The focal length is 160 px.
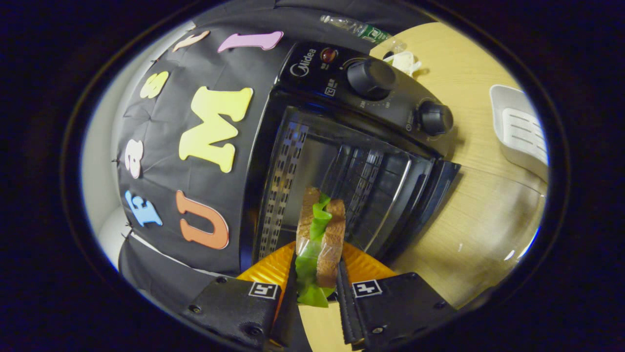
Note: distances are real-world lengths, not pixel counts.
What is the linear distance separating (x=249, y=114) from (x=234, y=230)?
50.8cm

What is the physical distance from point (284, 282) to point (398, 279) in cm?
6.6

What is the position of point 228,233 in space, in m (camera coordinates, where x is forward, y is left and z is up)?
(0.560, 0.365, -0.265)

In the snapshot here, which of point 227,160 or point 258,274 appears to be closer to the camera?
point 258,274

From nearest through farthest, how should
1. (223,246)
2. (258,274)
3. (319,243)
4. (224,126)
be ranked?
(258,274) → (319,243) → (224,126) → (223,246)

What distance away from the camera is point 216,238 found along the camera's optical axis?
560mm

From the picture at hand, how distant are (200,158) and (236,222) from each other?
1.033 feet

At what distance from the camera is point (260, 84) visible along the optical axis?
1.385ft

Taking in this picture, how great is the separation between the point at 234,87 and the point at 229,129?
0.185m

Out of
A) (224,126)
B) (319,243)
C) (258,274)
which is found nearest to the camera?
(258,274)

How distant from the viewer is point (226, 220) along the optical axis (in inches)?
21.38

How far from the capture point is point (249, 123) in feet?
1.521

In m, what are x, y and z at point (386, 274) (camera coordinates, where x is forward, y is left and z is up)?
(0.074, -0.047, -0.069)

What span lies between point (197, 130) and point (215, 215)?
39.3 cm

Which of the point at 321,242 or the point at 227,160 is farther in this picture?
the point at 227,160

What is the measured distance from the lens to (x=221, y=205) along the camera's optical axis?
1.715 ft

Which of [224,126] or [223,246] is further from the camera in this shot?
[223,246]

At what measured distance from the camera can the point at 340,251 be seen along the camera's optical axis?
9.6 centimetres

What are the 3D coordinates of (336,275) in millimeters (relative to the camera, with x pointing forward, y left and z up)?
(89, -16, -76)

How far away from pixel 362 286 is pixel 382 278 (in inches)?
0.54

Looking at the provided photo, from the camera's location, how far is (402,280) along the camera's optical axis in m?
0.058

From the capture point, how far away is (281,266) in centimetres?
8.9

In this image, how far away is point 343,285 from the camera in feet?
0.224
